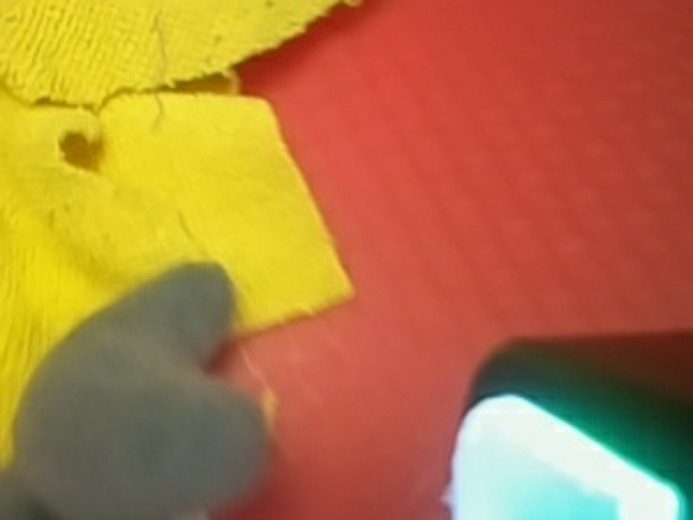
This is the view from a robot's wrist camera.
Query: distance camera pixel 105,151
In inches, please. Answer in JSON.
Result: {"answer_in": 6.0}
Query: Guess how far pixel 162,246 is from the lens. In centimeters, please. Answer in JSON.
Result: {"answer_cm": 14.9}
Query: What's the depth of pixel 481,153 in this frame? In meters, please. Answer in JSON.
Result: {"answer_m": 0.177}
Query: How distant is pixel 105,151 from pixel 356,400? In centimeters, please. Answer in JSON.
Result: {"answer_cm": 7.2}
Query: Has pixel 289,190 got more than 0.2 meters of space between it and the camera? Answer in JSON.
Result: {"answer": false}
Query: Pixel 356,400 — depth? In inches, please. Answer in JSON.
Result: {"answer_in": 6.3}
